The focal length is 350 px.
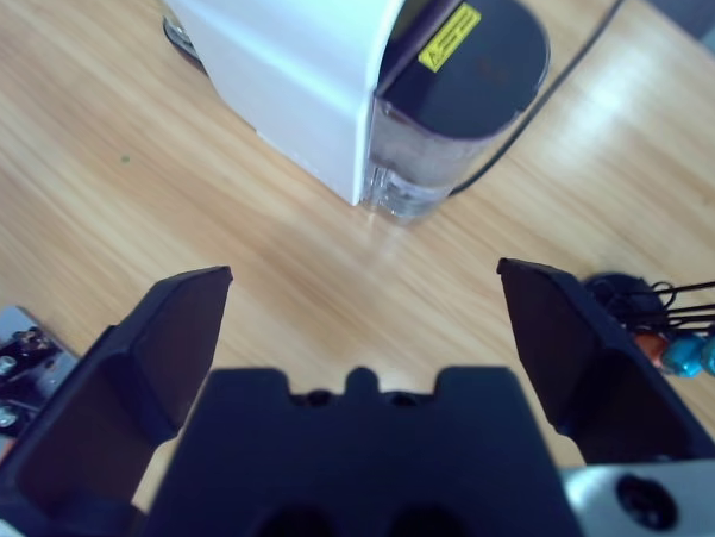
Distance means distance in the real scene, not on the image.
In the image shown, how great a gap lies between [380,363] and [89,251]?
29.5 centimetres

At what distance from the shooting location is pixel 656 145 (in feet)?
1.255

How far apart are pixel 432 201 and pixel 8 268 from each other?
1.311 ft

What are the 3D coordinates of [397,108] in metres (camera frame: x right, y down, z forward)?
(0.022, -0.085, 0.194)

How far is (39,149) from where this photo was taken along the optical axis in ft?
1.176

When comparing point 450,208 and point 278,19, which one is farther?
point 450,208

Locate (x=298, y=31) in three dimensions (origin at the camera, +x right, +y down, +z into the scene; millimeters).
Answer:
(-31, -125, 194)

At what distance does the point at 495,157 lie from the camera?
37.1 centimetres

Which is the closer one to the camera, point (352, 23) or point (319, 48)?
point (352, 23)

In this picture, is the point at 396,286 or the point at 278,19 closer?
the point at 278,19

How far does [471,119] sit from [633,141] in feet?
1.017

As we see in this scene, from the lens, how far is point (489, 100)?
0.645ft

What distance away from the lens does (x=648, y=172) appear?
377 millimetres

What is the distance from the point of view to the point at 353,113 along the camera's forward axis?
0.215 metres

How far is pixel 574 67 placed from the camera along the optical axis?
393 millimetres

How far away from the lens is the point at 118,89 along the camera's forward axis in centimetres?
37.3

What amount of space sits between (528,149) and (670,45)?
0.234m

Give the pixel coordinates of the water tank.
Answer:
(468, 61)
